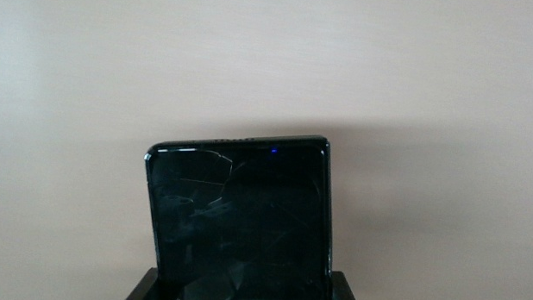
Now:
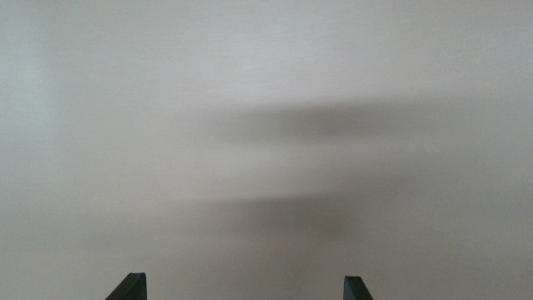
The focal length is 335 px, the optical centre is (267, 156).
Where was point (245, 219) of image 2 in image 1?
hidden
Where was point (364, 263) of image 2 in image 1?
[454, 266]
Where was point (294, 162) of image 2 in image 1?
[371, 107]
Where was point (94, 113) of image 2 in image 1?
[82, 12]
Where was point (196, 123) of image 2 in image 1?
[232, 38]
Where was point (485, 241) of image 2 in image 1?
out of view
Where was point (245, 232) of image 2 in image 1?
hidden
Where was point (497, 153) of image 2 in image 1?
out of view
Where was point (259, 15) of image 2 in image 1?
out of view
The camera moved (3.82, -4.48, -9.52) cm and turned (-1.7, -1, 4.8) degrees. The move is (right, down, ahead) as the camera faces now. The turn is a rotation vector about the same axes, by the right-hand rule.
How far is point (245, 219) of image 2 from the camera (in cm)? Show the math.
Match in image 1: hidden, so can't triangulate
Depth by eye ≈ 30.4 cm
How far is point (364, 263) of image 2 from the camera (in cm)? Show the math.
Match in image 1: (454, 266)
Lens distortion: small
With the camera's turn undone = (454, 266) rotated by (1.7, 1, -4.8) degrees = (468, 240)
Parallax in x = 468 - 364 = 104 px
Pixels from centre = 468 - 267 = 201 px
Depth = (focal length · move right - pixels from centre · move ahead) / parallax = (335 · 3.82 - 201 · (-9.52)) / 104 = (1279.7 - (-1913.52)) / 104 = 3193.22 / 104 = 30.7 cm
